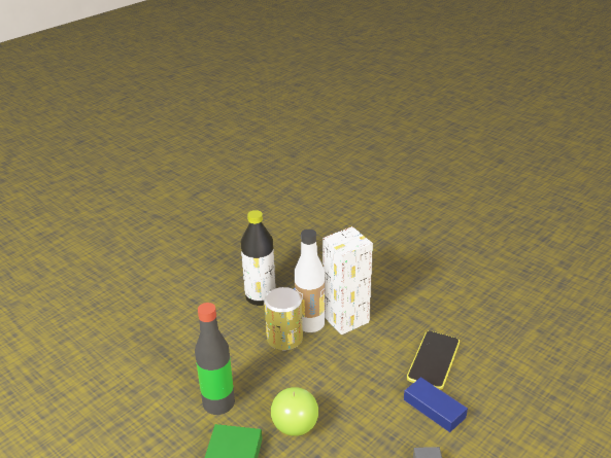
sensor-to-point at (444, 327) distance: 4.8 feet
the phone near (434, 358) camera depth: 4.5 feet
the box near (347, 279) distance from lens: 4.5 feet
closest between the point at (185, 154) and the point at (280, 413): The point at (280, 413)
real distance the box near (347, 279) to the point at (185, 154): 3.0 feet
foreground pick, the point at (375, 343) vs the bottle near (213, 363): The bottle near (213, 363)
